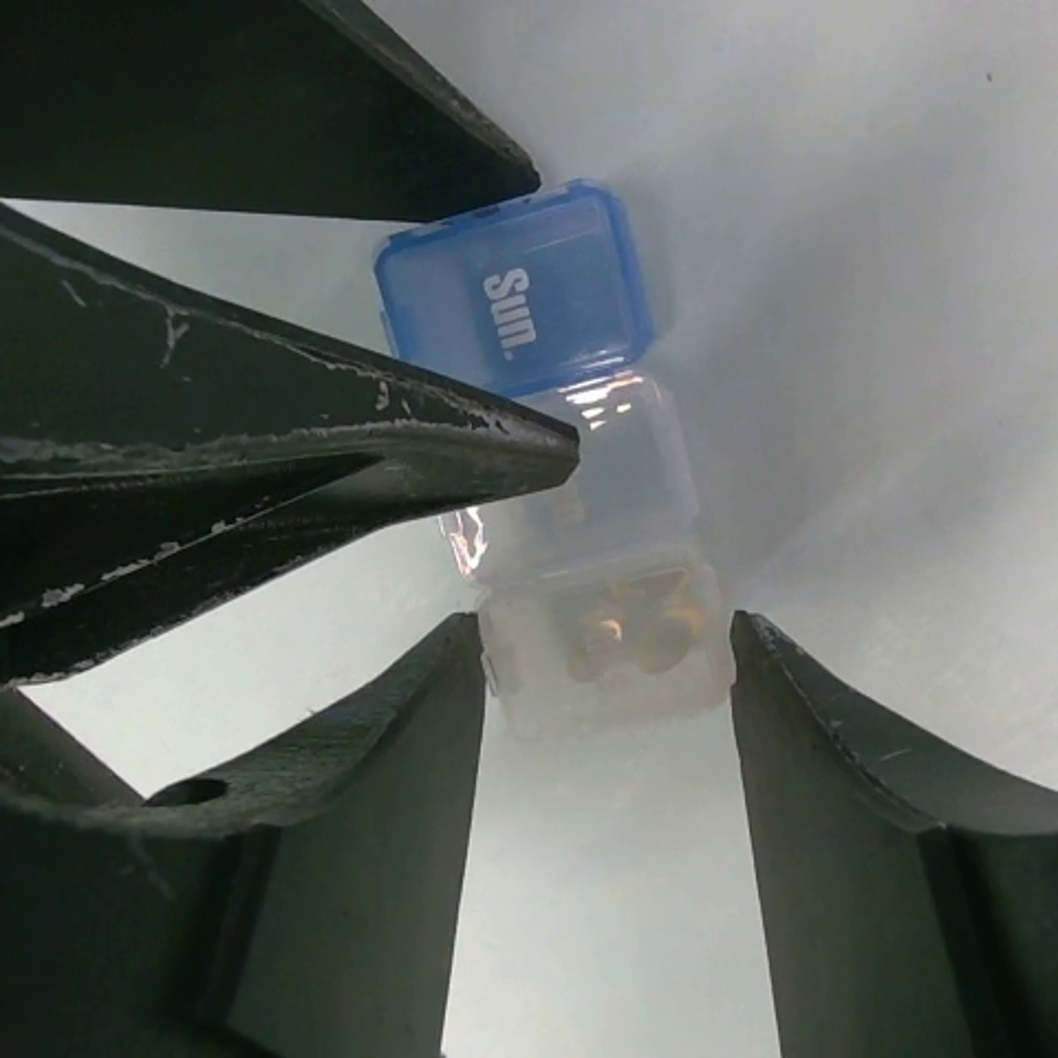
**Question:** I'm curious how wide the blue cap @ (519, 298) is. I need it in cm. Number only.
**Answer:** 3.0

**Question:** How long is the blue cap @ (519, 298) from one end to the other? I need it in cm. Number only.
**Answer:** 4.2

